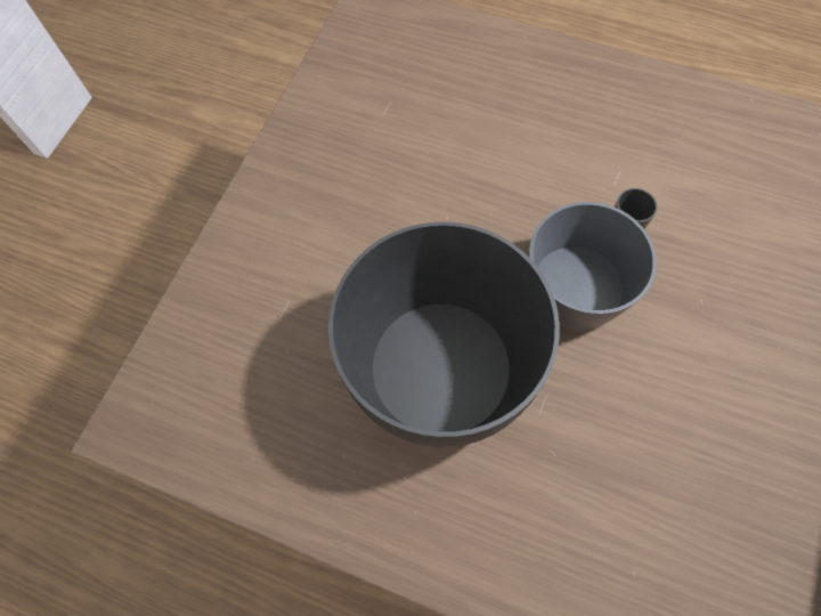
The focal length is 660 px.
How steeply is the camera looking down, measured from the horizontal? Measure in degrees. 67°.
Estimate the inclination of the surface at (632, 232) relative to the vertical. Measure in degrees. 7°.
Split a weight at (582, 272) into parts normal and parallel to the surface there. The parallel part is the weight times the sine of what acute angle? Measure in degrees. 0°.
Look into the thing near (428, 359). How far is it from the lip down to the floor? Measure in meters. 0.16m.
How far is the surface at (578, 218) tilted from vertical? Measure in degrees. 8°.
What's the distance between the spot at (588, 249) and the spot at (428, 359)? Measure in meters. 0.28m.
